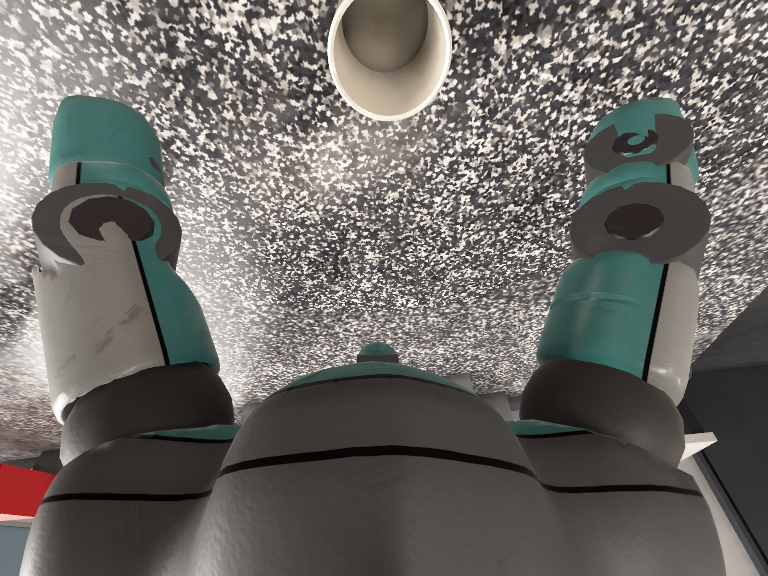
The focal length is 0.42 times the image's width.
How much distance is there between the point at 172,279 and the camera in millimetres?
66

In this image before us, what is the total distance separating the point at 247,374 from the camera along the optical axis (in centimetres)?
80.3

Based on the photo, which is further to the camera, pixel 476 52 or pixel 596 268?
pixel 476 52

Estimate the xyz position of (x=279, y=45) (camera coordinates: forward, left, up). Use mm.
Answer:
(306, 94, 219)

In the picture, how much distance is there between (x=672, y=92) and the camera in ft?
1.144

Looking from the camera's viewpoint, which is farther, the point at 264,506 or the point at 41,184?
the point at 41,184

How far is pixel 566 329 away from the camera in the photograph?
0.063 m

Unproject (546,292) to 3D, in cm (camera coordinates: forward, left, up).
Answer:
(60.0, -28.8, -0.8)

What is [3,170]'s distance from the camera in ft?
1.273

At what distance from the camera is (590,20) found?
0.300 meters

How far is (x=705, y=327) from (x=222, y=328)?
0.987m

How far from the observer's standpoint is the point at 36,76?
0.318 meters

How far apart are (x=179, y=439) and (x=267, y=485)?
2.9cm

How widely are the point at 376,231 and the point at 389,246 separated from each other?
1.37 inches

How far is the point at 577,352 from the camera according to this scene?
60mm

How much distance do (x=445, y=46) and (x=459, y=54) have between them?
100 mm

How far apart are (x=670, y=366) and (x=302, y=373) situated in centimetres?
81.6

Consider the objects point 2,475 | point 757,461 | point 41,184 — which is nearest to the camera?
point 41,184

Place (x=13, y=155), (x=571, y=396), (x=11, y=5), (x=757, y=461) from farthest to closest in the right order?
(x=757, y=461) → (x=13, y=155) → (x=11, y=5) → (x=571, y=396)

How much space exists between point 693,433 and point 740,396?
1.526 meters

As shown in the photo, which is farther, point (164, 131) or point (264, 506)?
point (164, 131)

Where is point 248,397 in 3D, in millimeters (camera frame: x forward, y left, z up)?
(907, 363, -293)

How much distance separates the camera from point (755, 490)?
2.298 metres
